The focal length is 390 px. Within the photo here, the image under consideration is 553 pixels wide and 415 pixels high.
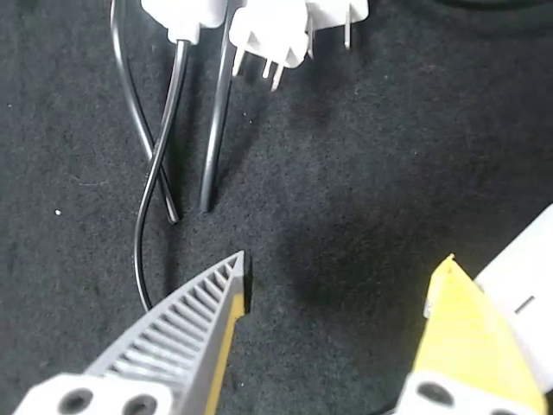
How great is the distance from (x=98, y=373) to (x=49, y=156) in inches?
5.02

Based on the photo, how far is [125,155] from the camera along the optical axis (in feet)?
0.543

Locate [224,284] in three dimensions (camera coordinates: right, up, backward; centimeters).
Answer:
(-1.2, -2.3, -11.1)

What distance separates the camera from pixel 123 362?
8.4 cm

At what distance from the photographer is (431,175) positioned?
13.1 cm

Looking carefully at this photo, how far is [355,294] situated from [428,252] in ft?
0.092

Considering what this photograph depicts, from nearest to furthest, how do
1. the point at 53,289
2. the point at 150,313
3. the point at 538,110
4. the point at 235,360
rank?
the point at 150,313, the point at 538,110, the point at 235,360, the point at 53,289

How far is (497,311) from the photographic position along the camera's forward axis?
0.095 m

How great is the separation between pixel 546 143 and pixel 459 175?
2.7 centimetres

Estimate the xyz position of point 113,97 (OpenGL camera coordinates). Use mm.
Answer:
(-66, 45, -168)

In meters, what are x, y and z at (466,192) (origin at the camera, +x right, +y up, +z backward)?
(0.064, 0.003, -0.127)

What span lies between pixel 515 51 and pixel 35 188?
19.6 cm

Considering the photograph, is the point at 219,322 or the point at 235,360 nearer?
the point at 219,322

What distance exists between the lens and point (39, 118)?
0.180 meters

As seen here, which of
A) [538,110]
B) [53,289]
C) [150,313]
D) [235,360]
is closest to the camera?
[150,313]

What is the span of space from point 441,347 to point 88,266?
140 mm

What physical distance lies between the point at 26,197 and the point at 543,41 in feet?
0.690

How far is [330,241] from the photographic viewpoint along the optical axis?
0.456ft

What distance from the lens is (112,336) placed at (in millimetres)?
163

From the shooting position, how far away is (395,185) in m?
0.134

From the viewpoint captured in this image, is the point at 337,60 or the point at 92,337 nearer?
the point at 337,60

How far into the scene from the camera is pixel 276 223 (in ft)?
0.475

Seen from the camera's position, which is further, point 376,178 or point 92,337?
point 92,337
